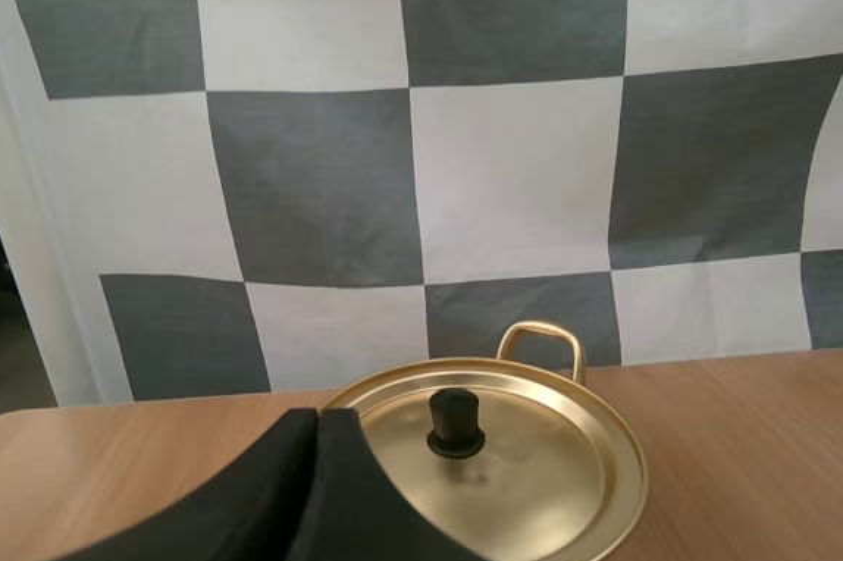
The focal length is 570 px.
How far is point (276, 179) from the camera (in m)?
0.451
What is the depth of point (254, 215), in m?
0.461
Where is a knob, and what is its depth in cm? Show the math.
Position in the image: (457, 423)
Edges: (455, 388), (455, 458)
Size in the image = 458 − 388 = 70 px
Actual size ≈ 3.3 cm
Distance = focal length × actual size / size in the image = 570 × 3.3 / 70 = 26.9 cm
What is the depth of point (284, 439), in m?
0.103
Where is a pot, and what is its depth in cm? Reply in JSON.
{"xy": [533, 494], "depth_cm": 24.7}
